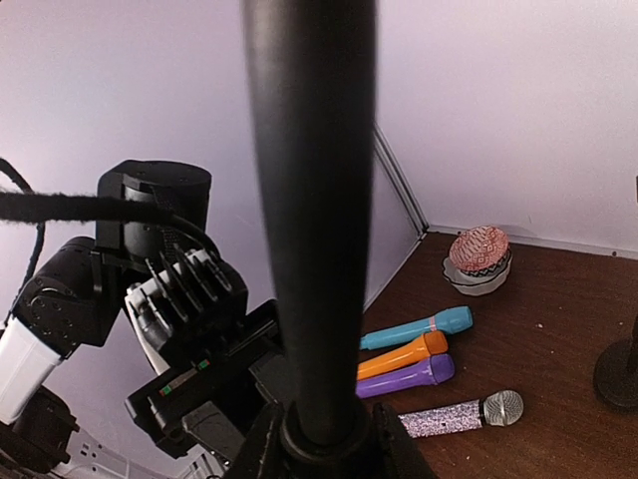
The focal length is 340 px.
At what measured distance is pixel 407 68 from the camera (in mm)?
567

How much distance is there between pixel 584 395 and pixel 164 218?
518mm

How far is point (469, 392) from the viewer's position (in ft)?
1.467

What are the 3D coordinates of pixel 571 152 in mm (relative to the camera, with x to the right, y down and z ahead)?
(405, -138, 438)

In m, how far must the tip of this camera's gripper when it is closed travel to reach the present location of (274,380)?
0.062

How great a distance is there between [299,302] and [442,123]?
64.9 centimetres

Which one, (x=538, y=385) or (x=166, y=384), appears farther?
(x=538, y=385)

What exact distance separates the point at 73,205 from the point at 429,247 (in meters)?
0.770

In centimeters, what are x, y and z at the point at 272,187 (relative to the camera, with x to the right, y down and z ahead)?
(-0.5, -0.5, 3.5)

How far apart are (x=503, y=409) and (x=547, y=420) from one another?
0.248ft

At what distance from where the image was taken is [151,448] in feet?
1.757

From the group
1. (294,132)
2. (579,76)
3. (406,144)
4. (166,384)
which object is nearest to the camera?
(294,132)

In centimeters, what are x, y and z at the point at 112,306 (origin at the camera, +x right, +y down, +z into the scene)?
(-14.4, 4.7, 19.6)

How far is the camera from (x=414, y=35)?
19.78 inches

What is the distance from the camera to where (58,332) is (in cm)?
17.5

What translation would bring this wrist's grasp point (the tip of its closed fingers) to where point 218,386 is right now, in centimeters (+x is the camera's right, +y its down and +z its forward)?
(-5.0, 1.5, 5.0)

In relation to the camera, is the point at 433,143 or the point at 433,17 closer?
the point at 433,17

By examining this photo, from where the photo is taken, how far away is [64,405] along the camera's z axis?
296 mm

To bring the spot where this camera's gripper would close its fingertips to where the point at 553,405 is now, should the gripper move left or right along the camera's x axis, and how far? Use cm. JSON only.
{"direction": "right", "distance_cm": 31.4}

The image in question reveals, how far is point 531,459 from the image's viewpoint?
31.3 cm

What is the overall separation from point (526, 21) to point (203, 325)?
529 mm

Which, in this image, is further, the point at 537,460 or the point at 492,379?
the point at 492,379

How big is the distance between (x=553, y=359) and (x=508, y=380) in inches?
3.02

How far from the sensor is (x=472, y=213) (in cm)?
71.2

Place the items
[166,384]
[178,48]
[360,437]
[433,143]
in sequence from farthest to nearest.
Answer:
[433,143] → [178,48] → [166,384] → [360,437]

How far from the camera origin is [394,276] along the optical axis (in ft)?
2.481

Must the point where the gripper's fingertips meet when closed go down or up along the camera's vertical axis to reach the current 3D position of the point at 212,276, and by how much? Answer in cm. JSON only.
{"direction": "up", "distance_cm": 4.3}
